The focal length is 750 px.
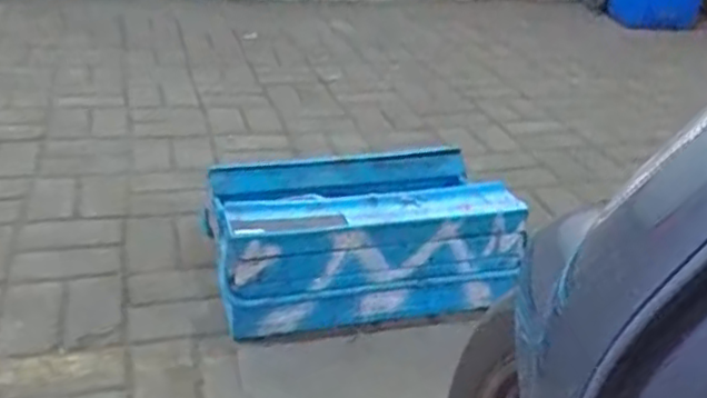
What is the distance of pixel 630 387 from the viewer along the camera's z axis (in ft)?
0.94

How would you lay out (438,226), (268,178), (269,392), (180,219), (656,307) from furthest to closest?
1. (180,219)
2. (268,178)
3. (438,226)
4. (269,392)
5. (656,307)

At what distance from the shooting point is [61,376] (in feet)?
3.92

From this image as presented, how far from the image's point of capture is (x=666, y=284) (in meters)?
0.26

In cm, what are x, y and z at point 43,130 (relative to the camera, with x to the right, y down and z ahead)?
(-85.9, -19.0, 207.8)

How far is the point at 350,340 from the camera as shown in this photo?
1318mm

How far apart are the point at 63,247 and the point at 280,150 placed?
0.69 meters

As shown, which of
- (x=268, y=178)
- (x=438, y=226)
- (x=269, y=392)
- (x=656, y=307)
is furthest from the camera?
(x=268, y=178)

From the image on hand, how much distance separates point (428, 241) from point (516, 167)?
89.4 centimetres

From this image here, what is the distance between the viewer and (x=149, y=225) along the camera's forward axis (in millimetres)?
1684

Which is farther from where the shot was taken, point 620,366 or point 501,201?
point 501,201

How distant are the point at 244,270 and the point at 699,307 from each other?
3.441 feet

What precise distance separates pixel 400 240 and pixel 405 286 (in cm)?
9.2

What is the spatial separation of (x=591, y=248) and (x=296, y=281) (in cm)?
97.9

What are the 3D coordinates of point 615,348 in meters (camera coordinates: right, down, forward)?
(0.099, 0.057, 0.284)

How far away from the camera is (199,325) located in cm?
134.3

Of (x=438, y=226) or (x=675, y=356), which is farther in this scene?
(x=438, y=226)

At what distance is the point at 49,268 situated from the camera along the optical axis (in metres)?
1.47

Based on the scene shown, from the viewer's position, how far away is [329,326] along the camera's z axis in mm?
1334

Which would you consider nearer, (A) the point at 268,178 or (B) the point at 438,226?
(B) the point at 438,226

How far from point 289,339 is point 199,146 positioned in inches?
34.91

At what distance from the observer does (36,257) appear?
1479 mm

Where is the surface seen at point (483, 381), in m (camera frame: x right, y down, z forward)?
(0.146, 0.206, 0.842)
